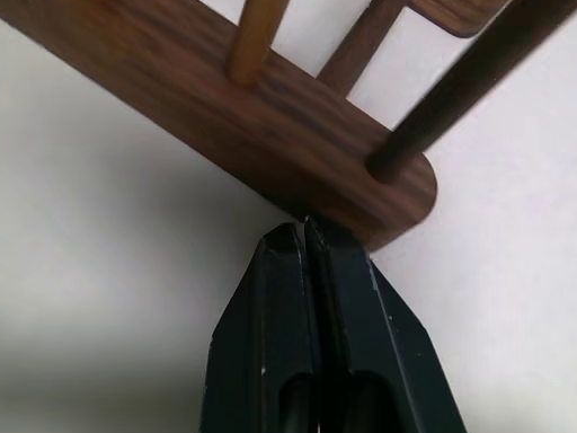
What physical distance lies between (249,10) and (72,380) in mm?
77

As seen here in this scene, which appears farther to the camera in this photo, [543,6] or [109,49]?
[109,49]

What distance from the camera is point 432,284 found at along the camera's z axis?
11.0cm

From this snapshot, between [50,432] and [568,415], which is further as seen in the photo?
[568,415]

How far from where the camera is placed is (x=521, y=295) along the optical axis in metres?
0.117

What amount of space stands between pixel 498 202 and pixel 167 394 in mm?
99

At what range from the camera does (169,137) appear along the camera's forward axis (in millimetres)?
107

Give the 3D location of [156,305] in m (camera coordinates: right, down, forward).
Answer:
(-0.028, 0.019, 0.093)

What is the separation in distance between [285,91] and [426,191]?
3.7 centimetres

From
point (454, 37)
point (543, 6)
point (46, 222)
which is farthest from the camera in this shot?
point (454, 37)

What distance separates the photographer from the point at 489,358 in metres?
0.107

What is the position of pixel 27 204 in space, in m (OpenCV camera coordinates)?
(-0.057, -0.003, 0.092)

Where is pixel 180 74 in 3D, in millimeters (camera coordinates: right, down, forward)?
(-23, -30, 92)

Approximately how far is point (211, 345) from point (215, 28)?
7.1cm

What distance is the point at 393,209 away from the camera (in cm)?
9.2

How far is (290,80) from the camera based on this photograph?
97mm

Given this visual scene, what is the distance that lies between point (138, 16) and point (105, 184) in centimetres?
3.8

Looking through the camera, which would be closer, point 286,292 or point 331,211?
point 286,292

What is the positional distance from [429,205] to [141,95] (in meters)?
0.069

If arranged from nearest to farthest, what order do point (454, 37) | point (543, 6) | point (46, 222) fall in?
point (543, 6)
point (46, 222)
point (454, 37)

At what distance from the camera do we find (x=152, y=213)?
9.9 cm

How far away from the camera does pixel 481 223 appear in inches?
4.81

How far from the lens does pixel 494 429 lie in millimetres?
101
